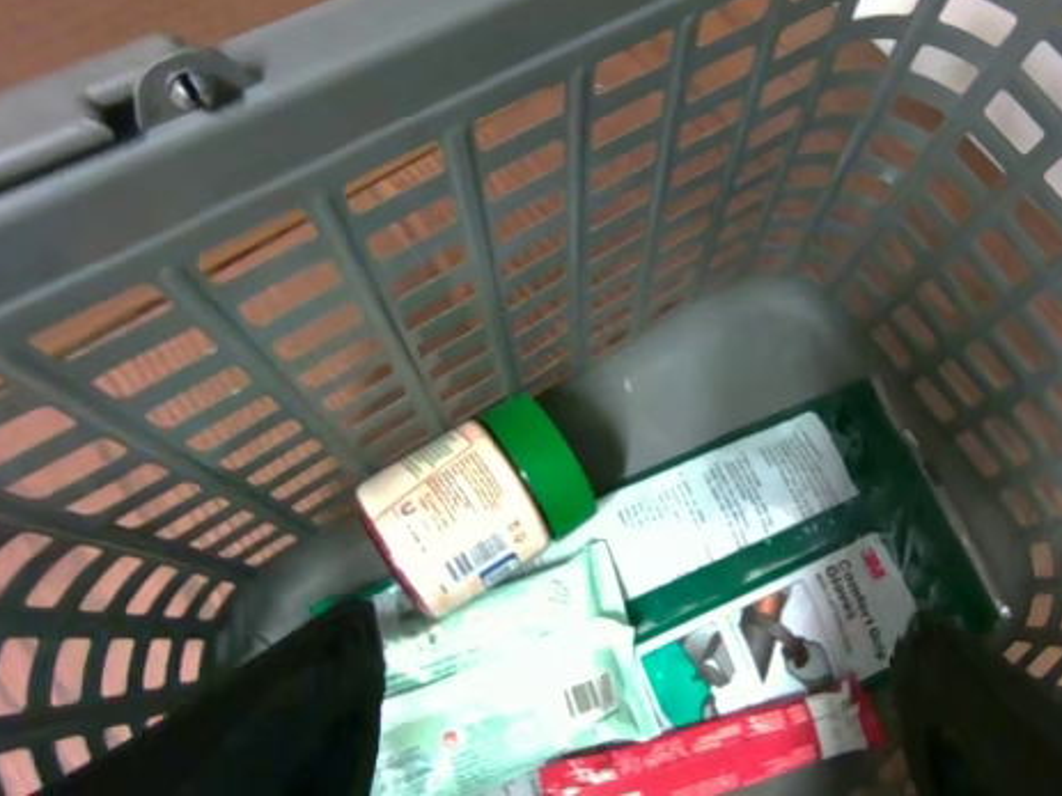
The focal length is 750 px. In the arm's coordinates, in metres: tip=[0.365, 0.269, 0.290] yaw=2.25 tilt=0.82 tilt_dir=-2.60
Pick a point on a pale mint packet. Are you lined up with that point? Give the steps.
Pale mint packet: pixel (514, 680)
Spot straight below the gripper: (559, 654)
Offset right in the picture ≈ -0.017 m
Offset up in the picture ≈ -0.010 m
Picture right, in the arm's axes = (cos(yaw), sin(yaw)) = (cos(2.25), sin(2.25)) = (-0.628, 0.778)
Picture up, in the arm's axes = (-sin(yaw), cos(yaw)) = (-0.778, -0.628)
Move = offset right × picture right + offset up × picture up = -0.017 × (-0.628, 0.778) + (-0.010) × (-0.778, -0.628) = (0.018, -0.007) m
Goal = tip + move = (0.365, 0.269) + (0.018, -0.007) = (0.383, 0.262) m
Distance to move = √(0.018² + (-0.007)²) = 0.019 m
Lined up (within 0.02 m)? 0.019 < 0.02, so yes
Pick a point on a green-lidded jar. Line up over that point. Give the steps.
Green-lidded jar: pixel (469, 505)
Spot straight below the gripper: (559, 654)
Offset right in the picture ≈ -0.040 m
Offset up in the picture ≈ 0.055 m
Picture right, in the arm's axes = (cos(yaw), sin(yaw)) = (cos(2.25), sin(2.25)) = (-0.628, 0.778)
Picture up, in the arm's axes = (-sin(yaw), cos(yaw)) = (-0.778, -0.628)
Move = offset right × picture right + offset up × picture up = -0.040 × (-0.628, 0.778) + 0.055 × (-0.778, -0.628) = (-0.018, -0.066) m
Goal = tip + move = (0.365, 0.269) + (-0.018, -0.066) = (0.347, 0.203) m
Distance to move = √((-0.018)² + (-0.066)²) = 0.068 m
Lined up already (within 0.02 m)? 0.068 ≥ 0.02, so no
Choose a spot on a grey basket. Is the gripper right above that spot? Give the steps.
Grey basket: pixel (531, 161)
Spot straight below the gripper: (559, 654)
Offset right in the picture ≈ -0.020 m
Offset up in the picture ≈ 0.131 m
Picture right, in the arm's axes = (cos(yaw), sin(yaw)) = (cos(2.25), sin(2.25)) = (-0.628, 0.778)
Picture up, in the arm's axes = (-sin(yaw), cos(yaw)) = (-0.778, -0.628)
Move = offset right × picture right + offset up × picture up = -0.020 × (-0.628, 0.778) + 0.131 × (-0.778, -0.628) = (-0.089, -0.098) m
Goal = tip + move = (0.365, 0.269) + (-0.089, -0.098) = (0.276, 0.171) m
Distance to move = √((-0.089)² + (-0.098)²) = 0.132 m
Lined up (within 0.02 m)? 0.132 ≥ 0.02, so no
